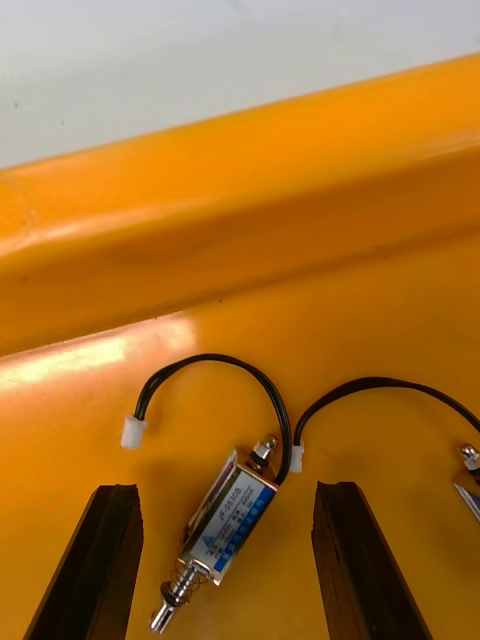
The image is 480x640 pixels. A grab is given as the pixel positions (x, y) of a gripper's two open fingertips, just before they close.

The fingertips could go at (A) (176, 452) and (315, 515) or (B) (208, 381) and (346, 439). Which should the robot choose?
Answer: A

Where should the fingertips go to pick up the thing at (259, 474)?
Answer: [[172, 474], [286, 535]]

